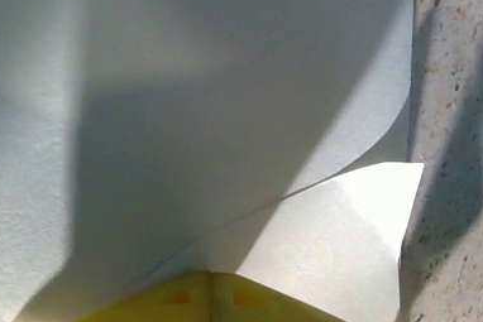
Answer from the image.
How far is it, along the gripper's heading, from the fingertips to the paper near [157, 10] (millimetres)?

8 millimetres

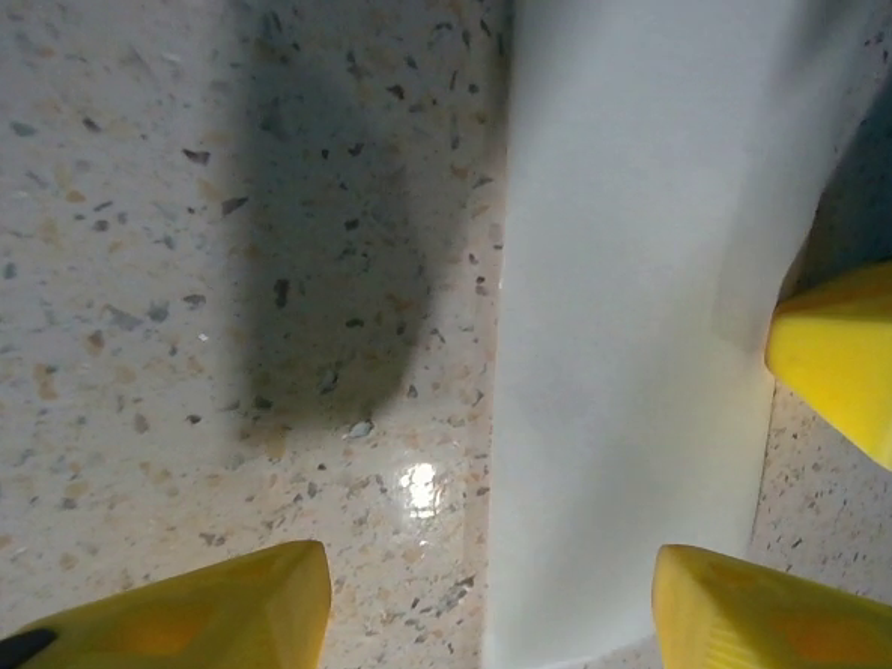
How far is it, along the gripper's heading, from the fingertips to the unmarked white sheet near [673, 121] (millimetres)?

62 millimetres

